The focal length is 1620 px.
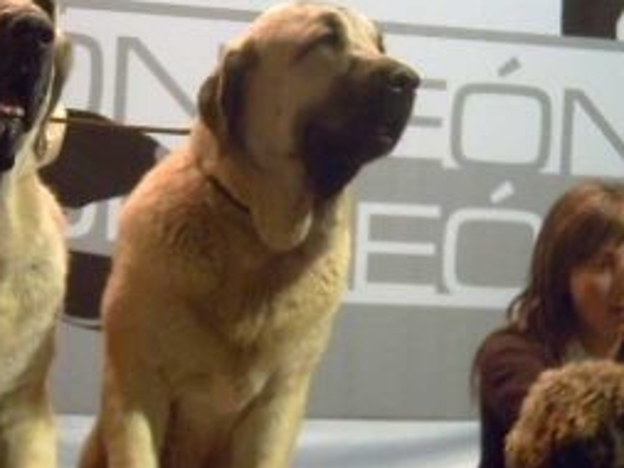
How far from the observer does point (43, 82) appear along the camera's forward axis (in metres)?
1.98

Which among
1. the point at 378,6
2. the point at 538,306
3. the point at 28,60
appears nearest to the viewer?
the point at 28,60

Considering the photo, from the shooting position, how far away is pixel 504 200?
149 inches

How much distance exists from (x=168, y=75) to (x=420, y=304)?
79 cm

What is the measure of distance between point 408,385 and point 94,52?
1040 mm

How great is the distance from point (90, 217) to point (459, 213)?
2.87 feet

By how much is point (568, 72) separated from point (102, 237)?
1.18m

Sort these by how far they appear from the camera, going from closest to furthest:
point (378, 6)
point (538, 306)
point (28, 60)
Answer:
point (28, 60) → point (538, 306) → point (378, 6)

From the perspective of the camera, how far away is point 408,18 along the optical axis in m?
3.69

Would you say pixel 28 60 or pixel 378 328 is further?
pixel 378 328

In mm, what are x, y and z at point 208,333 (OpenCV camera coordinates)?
(-142, 137, 2227)

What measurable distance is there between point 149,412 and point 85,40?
1.37m

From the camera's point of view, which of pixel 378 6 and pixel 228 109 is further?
pixel 378 6

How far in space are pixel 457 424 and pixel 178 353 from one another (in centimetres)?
165

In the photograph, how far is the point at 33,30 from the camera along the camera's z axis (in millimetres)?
1918

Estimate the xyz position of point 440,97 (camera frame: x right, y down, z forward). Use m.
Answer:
(0.29, -0.31, 3.72)

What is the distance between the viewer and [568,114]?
3.83 meters

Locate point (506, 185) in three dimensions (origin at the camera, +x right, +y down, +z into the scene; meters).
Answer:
(0.45, -0.11, 3.80)

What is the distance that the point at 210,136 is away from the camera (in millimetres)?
2284

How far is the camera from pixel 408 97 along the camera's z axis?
2.16 meters

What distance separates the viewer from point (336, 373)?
12.0ft

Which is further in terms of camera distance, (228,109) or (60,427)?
(60,427)

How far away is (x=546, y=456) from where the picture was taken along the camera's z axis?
7.19ft
